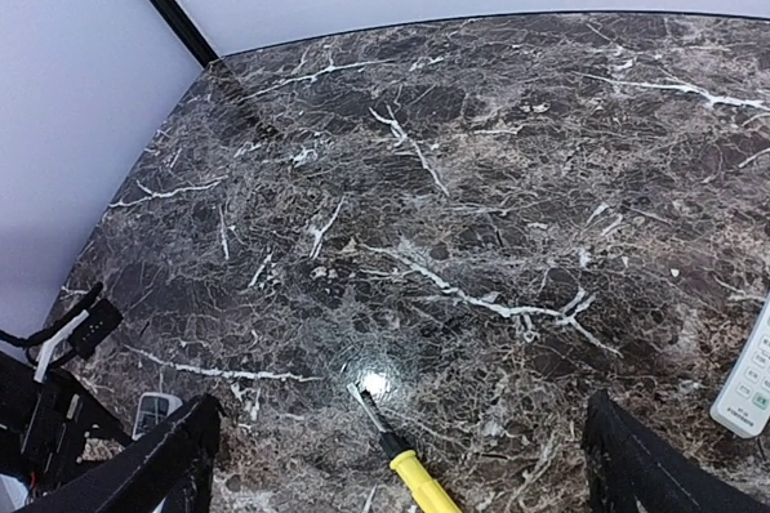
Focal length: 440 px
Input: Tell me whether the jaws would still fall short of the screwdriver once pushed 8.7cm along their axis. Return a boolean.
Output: false
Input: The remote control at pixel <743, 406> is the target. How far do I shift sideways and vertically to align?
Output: Correction is 20.1cm right and 10.0cm down.
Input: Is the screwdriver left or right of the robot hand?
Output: Right, no doubt.
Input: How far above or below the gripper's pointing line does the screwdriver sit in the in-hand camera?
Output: Estimate: 17.5cm down.
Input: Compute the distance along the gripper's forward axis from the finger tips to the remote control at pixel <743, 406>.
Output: Something like 5.6cm.
